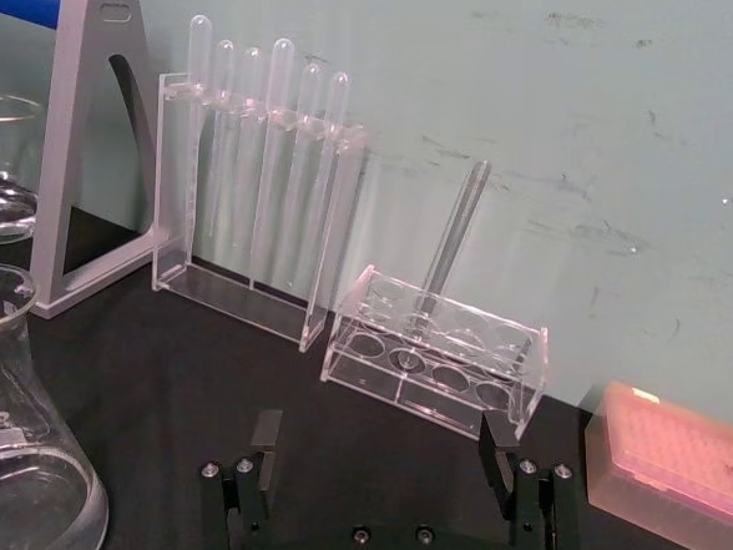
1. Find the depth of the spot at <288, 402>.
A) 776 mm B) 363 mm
B
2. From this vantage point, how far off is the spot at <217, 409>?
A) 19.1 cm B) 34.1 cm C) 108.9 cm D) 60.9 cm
B
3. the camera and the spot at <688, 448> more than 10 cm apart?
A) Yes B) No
A
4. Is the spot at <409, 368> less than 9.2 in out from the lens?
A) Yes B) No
B
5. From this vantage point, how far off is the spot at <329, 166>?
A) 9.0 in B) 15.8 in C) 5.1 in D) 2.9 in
B
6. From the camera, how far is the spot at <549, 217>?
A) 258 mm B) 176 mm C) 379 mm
C
